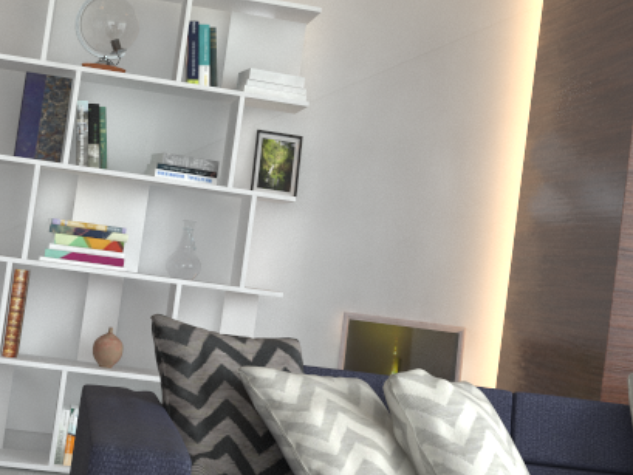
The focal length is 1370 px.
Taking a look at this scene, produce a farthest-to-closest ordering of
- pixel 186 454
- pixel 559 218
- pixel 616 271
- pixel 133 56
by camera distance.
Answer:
pixel 133 56
pixel 559 218
pixel 616 271
pixel 186 454

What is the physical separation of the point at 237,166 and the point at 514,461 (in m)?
2.52

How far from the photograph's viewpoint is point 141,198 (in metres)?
5.24

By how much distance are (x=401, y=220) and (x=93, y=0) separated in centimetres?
148

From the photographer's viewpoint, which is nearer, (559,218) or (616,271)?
(616,271)

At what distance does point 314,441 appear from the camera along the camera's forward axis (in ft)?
9.35

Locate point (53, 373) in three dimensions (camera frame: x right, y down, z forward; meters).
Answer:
(-1.00, 0.51, 5.21)

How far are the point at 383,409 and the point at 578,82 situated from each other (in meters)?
2.21

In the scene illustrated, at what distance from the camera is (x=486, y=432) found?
2999mm

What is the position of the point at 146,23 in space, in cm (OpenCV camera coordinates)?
(-66, -83, 527)

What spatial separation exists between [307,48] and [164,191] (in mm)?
798

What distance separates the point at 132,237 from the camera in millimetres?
5230

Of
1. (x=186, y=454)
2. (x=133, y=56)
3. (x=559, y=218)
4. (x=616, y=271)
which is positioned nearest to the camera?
(x=186, y=454)

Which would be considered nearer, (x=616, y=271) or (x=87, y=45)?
(x=616, y=271)

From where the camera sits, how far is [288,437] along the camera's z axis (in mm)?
2861

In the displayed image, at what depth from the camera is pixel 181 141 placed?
5297 mm

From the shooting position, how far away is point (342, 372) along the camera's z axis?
10.7 ft

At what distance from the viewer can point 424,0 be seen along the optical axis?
18.0ft

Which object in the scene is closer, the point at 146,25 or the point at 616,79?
the point at 616,79

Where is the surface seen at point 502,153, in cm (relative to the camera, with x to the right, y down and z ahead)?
(75, -34, 554)

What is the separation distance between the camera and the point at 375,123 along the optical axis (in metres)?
5.44

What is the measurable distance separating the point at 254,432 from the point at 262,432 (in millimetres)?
21

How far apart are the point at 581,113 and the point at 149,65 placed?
5.44 feet
